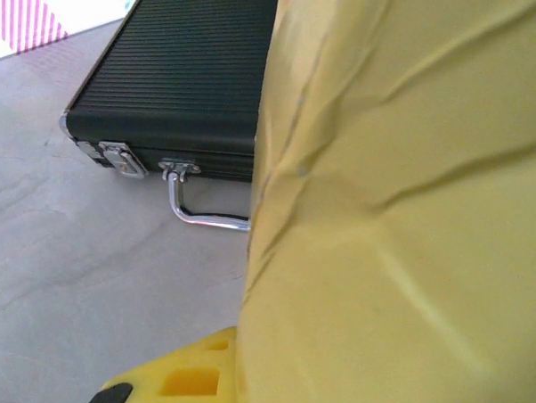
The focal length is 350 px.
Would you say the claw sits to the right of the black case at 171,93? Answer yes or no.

Yes.

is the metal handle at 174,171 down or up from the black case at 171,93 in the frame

Down.

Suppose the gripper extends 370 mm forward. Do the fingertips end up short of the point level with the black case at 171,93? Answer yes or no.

No.

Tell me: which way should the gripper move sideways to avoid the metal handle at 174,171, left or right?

Right.

